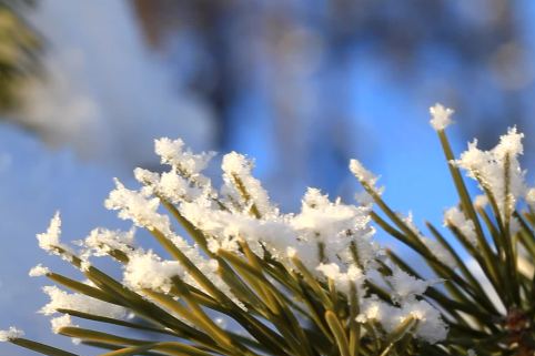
- Does the clump of snow at x=497, y=171 have a width larger than 2 centimetres?
- no
- Please tell me how long the clump of snow at x=497, y=171 is. I need it in centimetres.
- approx. 1.4 centimetres
- Say the depth of the clump of snow at x=497, y=171. I need it in centimetres.
- approx. 18.6 centimetres
